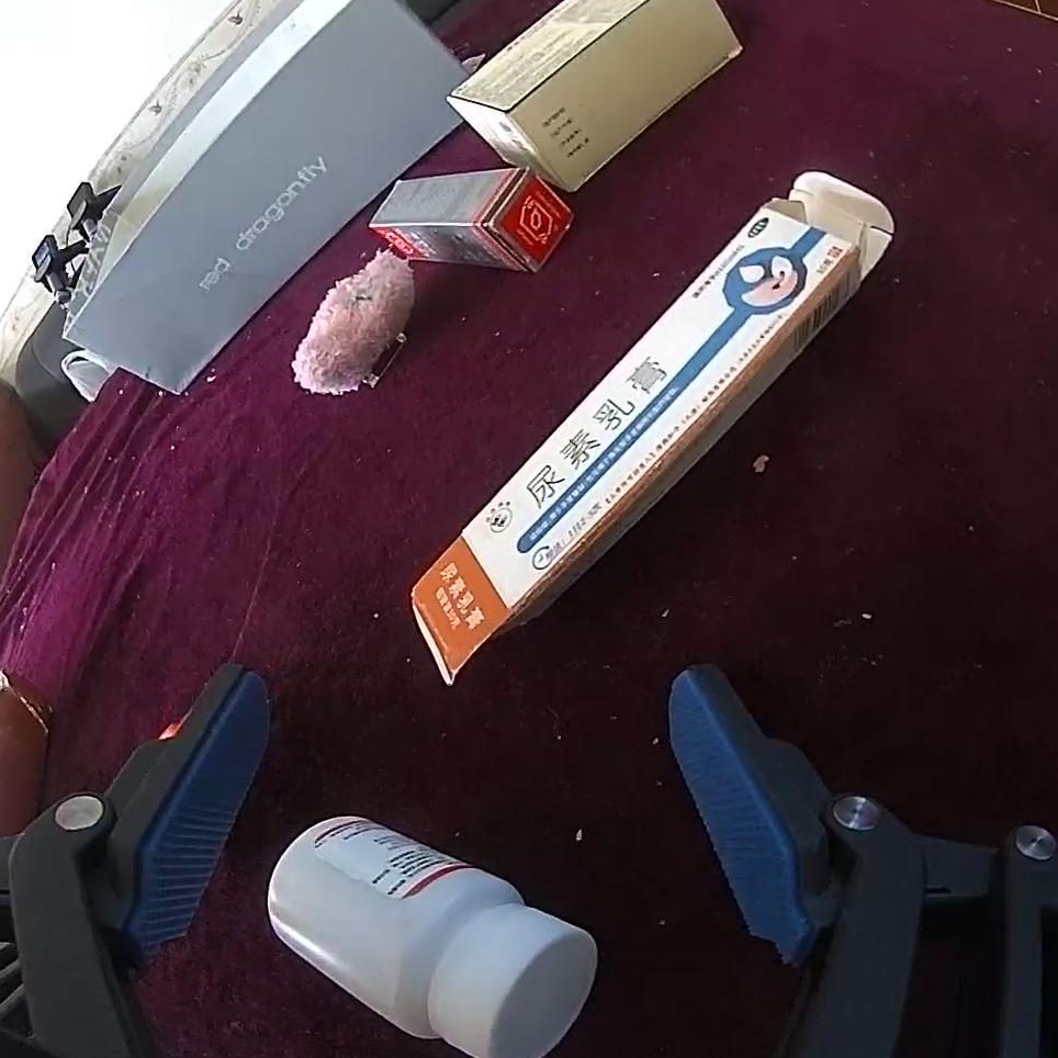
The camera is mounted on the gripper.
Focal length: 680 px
If they were matching objects, which would take up more pixels in this wrist-camera shot, the pink fluffy puff or the white bottle at x=423, y=934?
A) the white bottle
B) the pink fluffy puff
Answer: A)
Of the two upright gridlines in a rule-of-thirds overlay, which one, left or right, is more distant from the pink fluffy puff?
A) left
B) right
Answer: B)
Suppose another picture is butted against this photo's right edge. Is the pink fluffy puff nearer that shared border than the opposite edge?
A) no
B) yes
Answer: A)
If you slide a sheet of paper down over the printed photo from its top edge, which of the white bottle at x=423, y=934 or the pink fluffy puff gets hidden first?
A) the pink fluffy puff
B) the white bottle
Answer: A)
